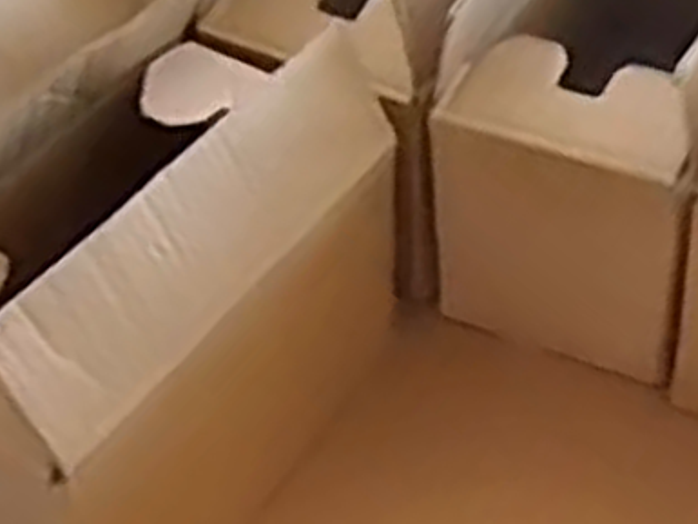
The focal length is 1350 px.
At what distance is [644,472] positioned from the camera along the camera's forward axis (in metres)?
0.717

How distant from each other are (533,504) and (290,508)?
13.1 cm

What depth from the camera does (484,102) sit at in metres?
0.651

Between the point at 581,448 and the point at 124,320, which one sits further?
the point at 581,448

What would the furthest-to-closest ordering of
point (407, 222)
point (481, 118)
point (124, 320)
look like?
point (407, 222) > point (481, 118) > point (124, 320)

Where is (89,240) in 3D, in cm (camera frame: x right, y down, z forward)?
(-9.8, -0.9, 52.4)

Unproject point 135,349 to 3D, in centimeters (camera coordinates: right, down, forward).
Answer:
(-8.3, 3.4, 53.9)

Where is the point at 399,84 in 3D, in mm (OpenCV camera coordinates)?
(25, -87, 659)

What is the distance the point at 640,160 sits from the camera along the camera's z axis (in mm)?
623

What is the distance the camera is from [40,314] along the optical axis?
1.677 ft

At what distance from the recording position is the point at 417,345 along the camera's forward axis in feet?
2.448

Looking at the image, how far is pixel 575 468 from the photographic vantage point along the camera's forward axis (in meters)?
0.728

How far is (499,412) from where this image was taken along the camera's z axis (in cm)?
73.9

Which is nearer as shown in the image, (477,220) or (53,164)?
(53,164)

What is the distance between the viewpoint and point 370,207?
68.7 centimetres

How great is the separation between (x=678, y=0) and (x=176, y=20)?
0.252 meters

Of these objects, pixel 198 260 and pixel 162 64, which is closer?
pixel 198 260

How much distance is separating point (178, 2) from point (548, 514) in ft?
1.084

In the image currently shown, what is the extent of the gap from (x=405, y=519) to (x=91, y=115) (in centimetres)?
26.8

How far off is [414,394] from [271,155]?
0.698 feet

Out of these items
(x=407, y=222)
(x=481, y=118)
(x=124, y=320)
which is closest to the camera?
(x=124, y=320)

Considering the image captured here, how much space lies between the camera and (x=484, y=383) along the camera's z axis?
0.742 metres

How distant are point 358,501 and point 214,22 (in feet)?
0.860
